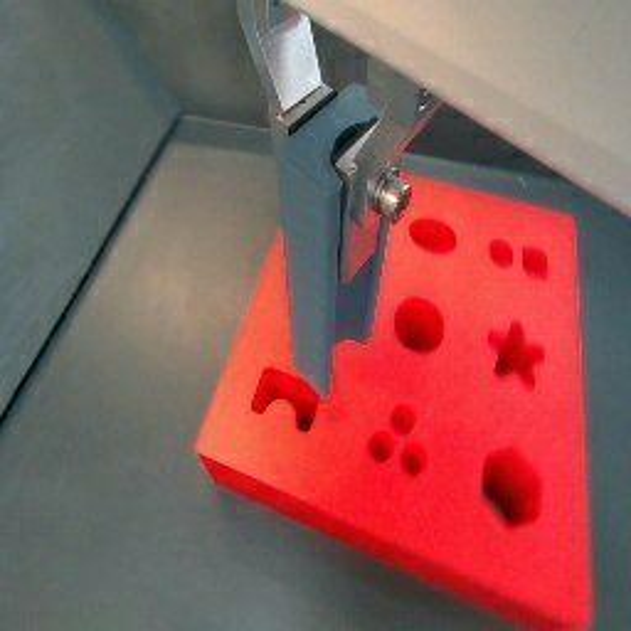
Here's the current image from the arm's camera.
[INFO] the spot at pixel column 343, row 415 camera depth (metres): 0.25
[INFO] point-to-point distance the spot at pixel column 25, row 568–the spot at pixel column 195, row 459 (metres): 0.12
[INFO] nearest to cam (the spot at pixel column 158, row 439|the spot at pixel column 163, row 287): spot at pixel column 158, row 439
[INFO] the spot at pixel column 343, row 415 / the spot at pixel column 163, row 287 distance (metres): 0.21
